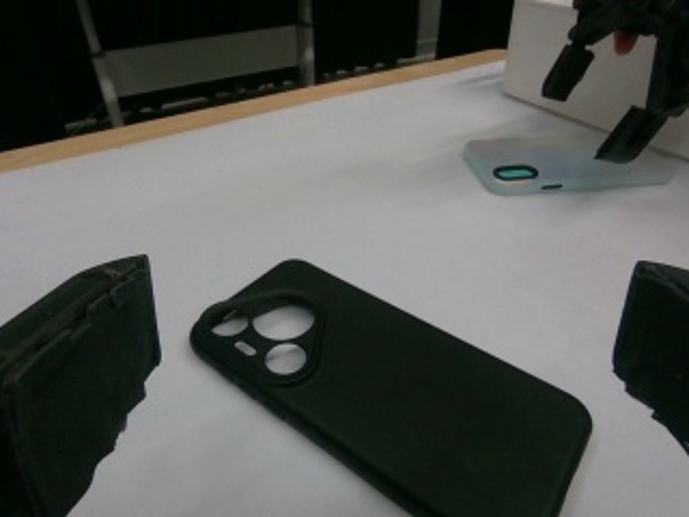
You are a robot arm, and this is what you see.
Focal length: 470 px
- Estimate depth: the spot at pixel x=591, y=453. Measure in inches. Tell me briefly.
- The depth of the spot at pixel x=591, y=453 is 7.1 inches.
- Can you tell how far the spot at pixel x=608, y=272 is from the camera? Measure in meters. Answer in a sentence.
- The spot at pixel x=608, y=272 lies at roughly 0.267 meters from the camera.
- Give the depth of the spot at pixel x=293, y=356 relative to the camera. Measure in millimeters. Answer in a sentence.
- Seen from the camera, the spot at pixel x=293, y=356 lies at a depth of 209 millimeters.
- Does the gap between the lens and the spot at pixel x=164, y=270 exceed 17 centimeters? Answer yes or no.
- yes
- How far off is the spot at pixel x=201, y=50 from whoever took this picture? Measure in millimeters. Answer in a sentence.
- The estimated depth of the spot at pixel x=201, y=50 from the camera is 1621 millimeters.
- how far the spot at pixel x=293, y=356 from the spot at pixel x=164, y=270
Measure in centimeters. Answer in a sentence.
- The distance of the spot at pixel x=293, y=356 from the spot at pixel x=164, y=270 is about 10.1 centimeters.
